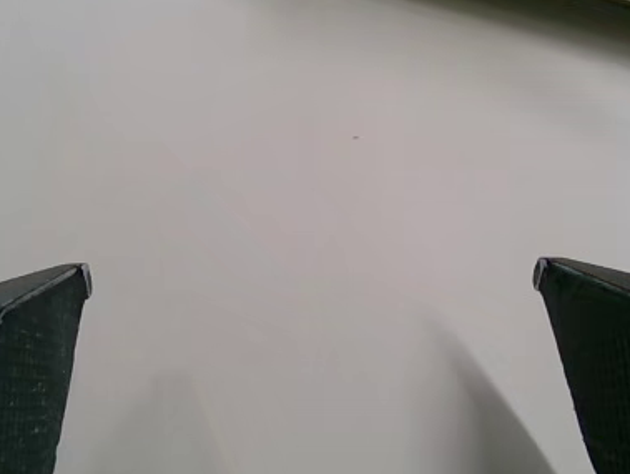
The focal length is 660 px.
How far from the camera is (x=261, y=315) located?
13.4 cm

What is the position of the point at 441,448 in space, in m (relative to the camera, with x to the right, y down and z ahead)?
(0.021, 0.036, 0.111)

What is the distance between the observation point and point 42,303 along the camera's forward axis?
0.083m

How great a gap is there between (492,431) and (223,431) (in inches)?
1.83

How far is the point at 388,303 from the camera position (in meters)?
0.139

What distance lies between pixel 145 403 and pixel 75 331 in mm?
25

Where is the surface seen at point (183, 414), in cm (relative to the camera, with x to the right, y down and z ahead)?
(-2.3, 3.1, 11.3)

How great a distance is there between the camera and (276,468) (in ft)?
0.349

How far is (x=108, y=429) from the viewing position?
0.357 feet

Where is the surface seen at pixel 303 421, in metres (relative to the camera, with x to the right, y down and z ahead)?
(-0.002, 0.032, 0.114)

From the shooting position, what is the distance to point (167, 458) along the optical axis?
0.348 ft

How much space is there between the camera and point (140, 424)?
110 mm

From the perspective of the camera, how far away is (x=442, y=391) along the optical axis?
0.120 meters

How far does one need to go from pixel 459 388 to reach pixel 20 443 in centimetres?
7.7

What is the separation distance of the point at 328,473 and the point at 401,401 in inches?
0.79

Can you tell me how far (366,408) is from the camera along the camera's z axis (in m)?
0.117
